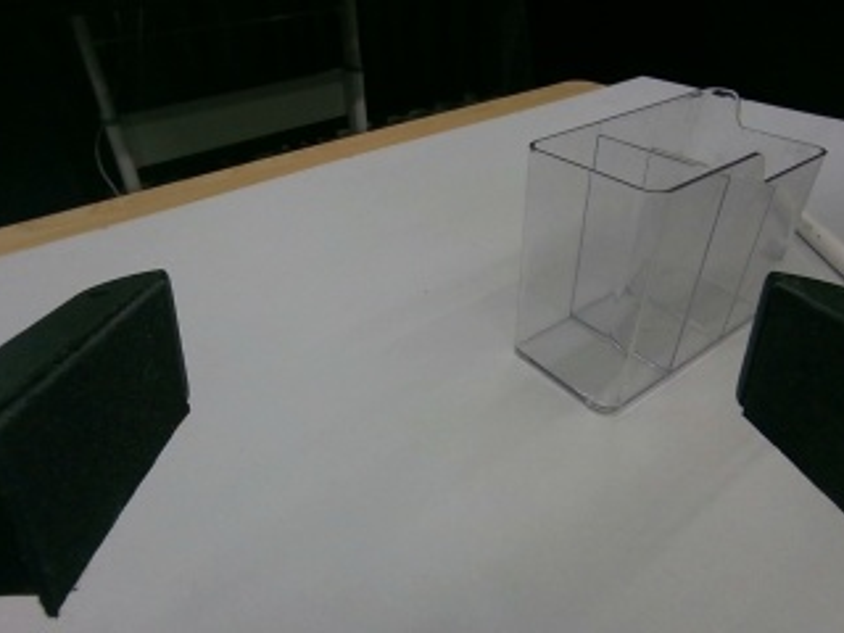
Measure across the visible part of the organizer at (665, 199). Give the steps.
Real span ≈ 16.4 cm
Edge pixels: (560, 385), (714, 90)
Apparent span = √((714 - 560)² + (385 - 90)²) = 333 px
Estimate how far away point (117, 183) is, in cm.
172.9
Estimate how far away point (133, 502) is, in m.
0.223
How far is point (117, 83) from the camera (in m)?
1.800
